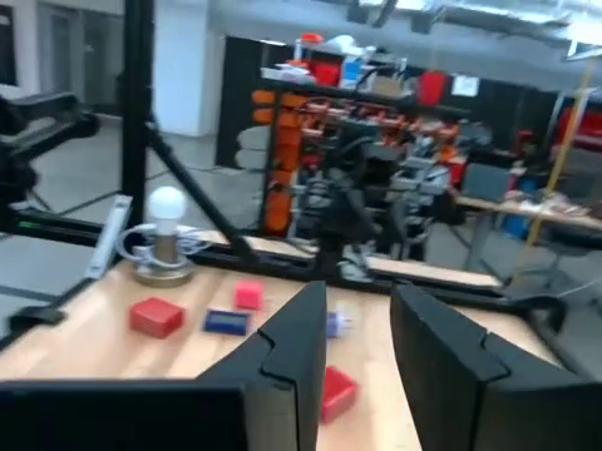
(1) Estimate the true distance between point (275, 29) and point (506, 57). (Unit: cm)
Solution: ~276.5 centimeters
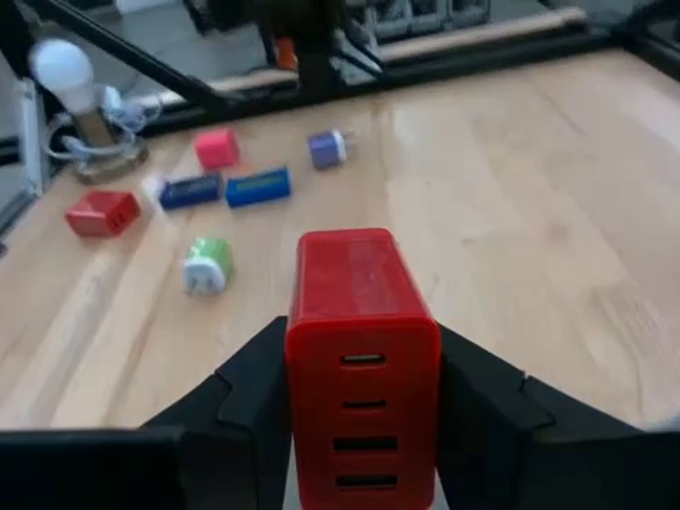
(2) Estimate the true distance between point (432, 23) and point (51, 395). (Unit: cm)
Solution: ~212.0 centimeters
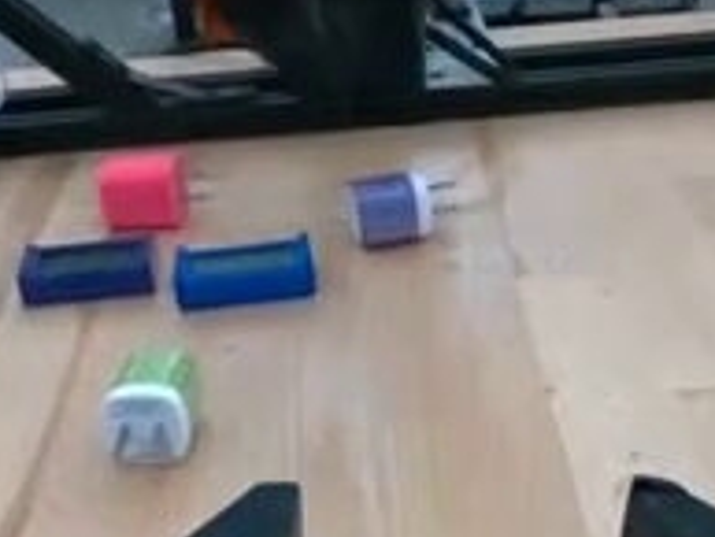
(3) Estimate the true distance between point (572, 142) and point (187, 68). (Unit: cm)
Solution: ~27.0 centimeters
